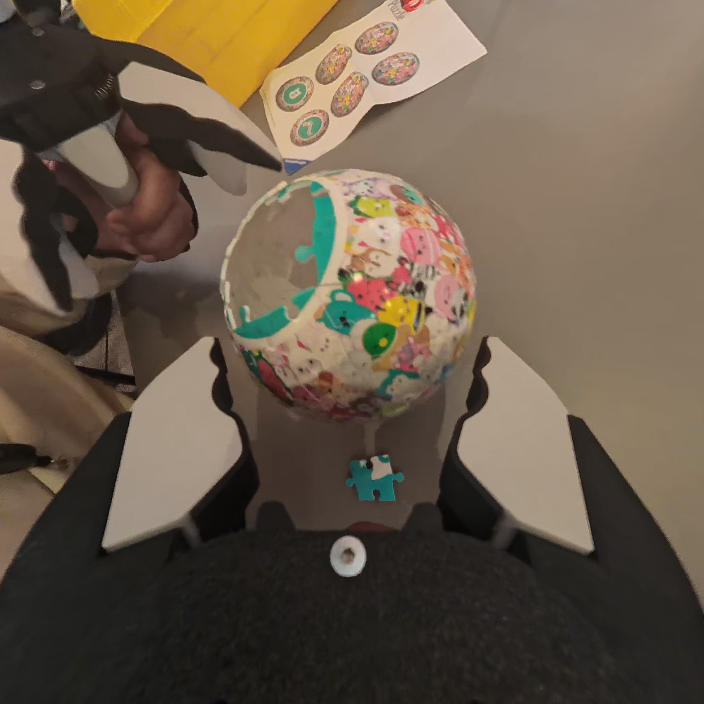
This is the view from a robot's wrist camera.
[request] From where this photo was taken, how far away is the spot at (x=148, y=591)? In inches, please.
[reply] 1.8
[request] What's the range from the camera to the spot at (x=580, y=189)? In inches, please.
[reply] 8.0
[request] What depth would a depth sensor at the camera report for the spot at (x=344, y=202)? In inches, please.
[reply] 4.1
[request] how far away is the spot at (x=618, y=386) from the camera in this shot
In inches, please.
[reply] 6.7
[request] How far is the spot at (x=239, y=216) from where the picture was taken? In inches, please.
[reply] 12.4
